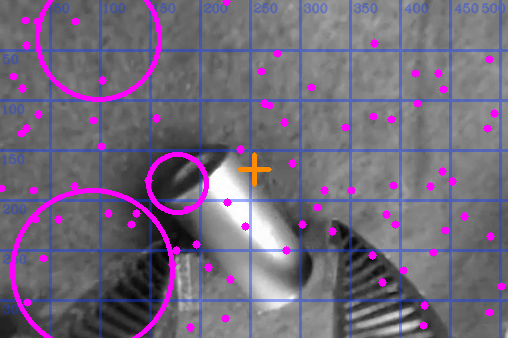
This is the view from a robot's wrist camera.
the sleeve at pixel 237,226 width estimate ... 0.8 in
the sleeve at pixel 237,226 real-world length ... 1.6 in
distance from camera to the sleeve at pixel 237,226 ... 4.5 in
